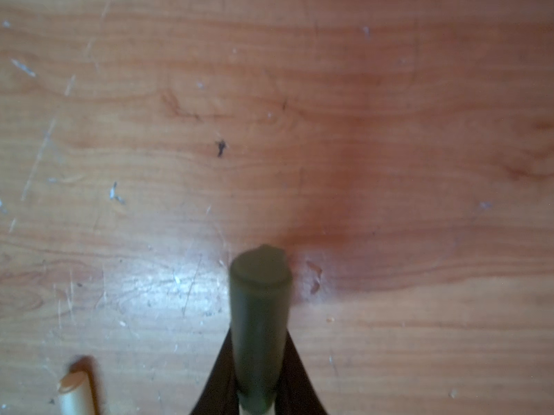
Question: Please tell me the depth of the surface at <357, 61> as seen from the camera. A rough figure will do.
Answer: Roughly 8 cm.

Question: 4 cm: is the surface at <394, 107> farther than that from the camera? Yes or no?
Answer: Yes.

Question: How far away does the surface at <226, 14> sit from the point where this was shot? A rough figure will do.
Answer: Roughly 7 cm.

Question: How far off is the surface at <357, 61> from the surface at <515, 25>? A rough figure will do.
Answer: Roughly 5 cm.

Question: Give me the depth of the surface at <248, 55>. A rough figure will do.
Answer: Roughly 7 cm.

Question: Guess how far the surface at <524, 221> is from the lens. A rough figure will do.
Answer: Roughly 9 cm.

